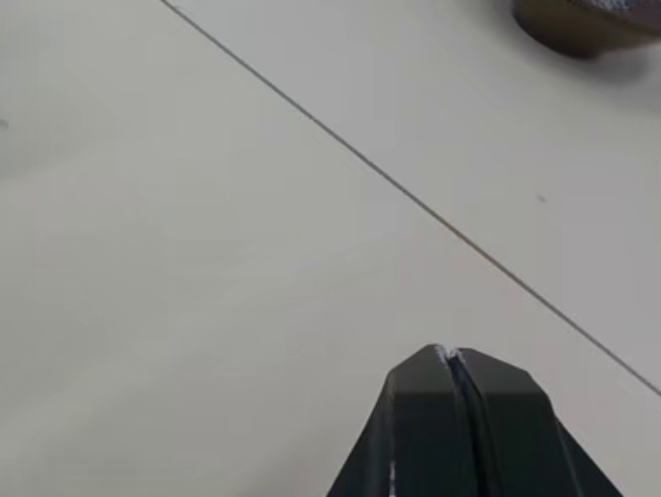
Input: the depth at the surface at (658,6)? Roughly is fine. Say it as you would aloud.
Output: forty-three centimetres
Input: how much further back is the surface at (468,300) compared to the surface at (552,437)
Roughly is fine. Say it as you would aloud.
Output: sixteen centimetres
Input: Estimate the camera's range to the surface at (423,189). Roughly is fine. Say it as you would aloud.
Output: twenty-six centimetres
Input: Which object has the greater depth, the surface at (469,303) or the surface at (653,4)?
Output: the surface at (653,4)
